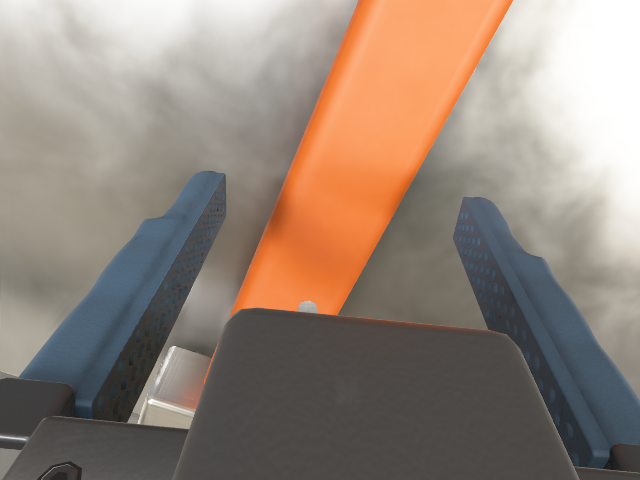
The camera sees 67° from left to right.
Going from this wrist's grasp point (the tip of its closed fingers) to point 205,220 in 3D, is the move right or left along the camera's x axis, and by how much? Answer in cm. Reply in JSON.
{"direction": "left", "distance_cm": 4.1}

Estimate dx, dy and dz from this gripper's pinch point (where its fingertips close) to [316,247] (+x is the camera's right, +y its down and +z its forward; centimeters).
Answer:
(-0.9, 1.5, 2.2)

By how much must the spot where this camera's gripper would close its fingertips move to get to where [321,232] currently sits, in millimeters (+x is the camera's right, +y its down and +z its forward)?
(-7, 9, 18)

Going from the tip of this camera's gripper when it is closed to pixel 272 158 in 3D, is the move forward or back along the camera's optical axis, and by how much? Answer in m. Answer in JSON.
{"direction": "forward", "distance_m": 0.047}

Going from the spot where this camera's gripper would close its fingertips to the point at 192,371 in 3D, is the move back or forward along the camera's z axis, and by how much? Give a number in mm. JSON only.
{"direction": "forward", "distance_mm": 75}

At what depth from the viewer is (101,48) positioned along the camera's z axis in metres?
0.20

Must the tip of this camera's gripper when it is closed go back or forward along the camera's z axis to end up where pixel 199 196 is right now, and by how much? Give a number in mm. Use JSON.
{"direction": "back", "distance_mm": 23}

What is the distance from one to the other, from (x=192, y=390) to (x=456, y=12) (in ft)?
0.65

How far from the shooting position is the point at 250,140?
21.1 centimetres

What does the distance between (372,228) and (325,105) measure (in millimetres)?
50

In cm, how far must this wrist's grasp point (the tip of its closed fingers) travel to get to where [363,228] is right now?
2.0

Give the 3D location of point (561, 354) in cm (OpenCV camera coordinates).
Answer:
(4.9, 2.3, 9.7)

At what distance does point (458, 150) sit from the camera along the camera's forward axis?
208mm

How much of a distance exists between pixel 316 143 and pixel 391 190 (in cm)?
3.3

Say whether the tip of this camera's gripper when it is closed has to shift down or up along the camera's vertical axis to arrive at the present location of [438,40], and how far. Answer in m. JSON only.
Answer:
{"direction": "up", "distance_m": 0.051}

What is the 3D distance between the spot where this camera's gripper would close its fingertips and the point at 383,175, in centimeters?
2.0

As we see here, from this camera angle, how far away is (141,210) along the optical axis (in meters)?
0.23

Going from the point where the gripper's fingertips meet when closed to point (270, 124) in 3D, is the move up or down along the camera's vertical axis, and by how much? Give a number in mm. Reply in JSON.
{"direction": "up", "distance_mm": 38}

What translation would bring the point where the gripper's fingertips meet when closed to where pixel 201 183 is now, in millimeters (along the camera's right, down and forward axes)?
(-45, -6, -16)

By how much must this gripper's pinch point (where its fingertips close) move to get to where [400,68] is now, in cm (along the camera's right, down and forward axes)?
(1.8, -4.4, -1.3)
